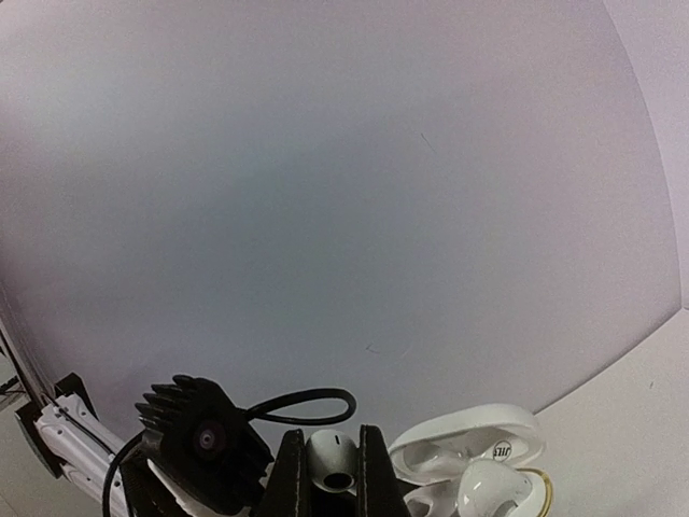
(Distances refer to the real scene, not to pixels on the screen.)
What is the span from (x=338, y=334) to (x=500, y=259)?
0.228 meters

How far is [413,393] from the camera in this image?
0.468m

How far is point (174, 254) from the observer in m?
0.423

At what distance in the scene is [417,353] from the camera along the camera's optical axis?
45.9cm

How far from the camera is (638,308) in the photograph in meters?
0.477

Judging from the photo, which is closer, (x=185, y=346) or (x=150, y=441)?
(x=150, y=441)

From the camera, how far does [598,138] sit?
1.406ft

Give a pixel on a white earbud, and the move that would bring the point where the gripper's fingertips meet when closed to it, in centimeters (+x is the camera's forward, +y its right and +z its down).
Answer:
(332, 458), offset (-1.6, -0.1, -0.6)

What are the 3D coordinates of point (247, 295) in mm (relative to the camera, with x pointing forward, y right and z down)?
(436, -108, 44)

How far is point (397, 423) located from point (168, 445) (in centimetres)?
43.1

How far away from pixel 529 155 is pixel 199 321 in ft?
1.553

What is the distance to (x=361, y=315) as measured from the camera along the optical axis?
1.467 ft

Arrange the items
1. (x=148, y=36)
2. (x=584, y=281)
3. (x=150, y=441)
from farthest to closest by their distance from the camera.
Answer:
(x=584, y=281) → (x=148, y=36) → (x=150, y=441)

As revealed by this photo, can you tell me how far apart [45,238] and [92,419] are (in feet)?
0.874

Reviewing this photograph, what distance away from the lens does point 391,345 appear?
0.455 metres

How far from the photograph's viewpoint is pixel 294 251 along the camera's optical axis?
0.431 metres

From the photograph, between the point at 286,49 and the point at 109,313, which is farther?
the point at 109,313

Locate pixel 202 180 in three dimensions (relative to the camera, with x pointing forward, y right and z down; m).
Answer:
(0.411, -0.158, -0.093)
